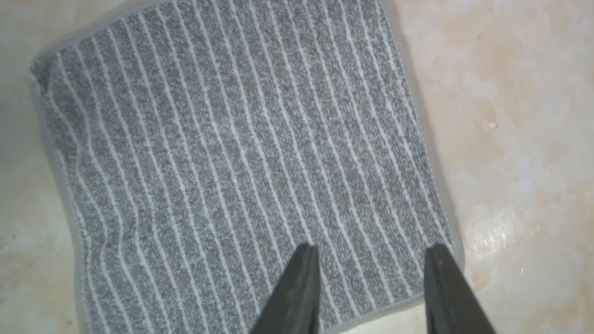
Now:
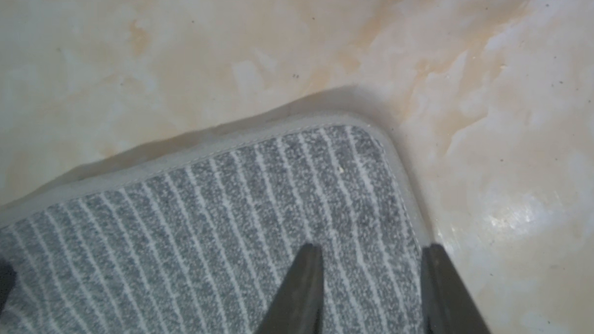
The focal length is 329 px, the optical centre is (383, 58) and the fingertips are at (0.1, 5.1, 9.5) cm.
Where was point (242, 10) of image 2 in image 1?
out of view
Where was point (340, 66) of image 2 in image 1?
out of view
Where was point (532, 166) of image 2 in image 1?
out of view
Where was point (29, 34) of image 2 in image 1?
out of view
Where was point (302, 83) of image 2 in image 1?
out of view
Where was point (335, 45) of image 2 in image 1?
out of view
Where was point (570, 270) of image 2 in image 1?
[489, 38]
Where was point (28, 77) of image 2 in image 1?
out of view
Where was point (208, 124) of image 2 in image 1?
out of view
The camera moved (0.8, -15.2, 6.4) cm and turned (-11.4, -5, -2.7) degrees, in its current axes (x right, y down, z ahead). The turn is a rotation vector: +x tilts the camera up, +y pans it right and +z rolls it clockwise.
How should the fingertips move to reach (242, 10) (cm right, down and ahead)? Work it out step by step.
Match in image 1: out of view, so can't triangulate
Depth by eye ≈ 15.3 cm
Right of the camera = (x - centre x) × depth / focal length = (242 - 383) × 15.3 / 329 = -6.6 cm
Down from the camera = (y - centre y) × depth / focal length = (10 - 58) × 15.3 / 329 = -2.2 cm
Offset = (right, down, depth) - fingertips = (-6.6, -2.2, 15.3) - (0.1, 5.1, 9.5) = (-6.7, -7.3, 5.8) cm
Between the fingers? no
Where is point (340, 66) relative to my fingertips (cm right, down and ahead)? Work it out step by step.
Match in image 1: out of view, so can't triangulate
Depth by eye ≈ 15.3 cm
Right of the camera = (x - centre x) × depth / focal length = (340 - 383) × 15.3 / 329 = -2.0 cm
Down from the camera = (y - centre y) × depth / focal length = (66 - 58) × 15.3 / 329 = 0.4 cm
Offset = (right, down, depth) - fingertips = (-2.0, 0.4, 15.3) - (0.1, 5.1, 9.5) = (-2.1, -4.7, 5.8) cm
Between the fingers? no
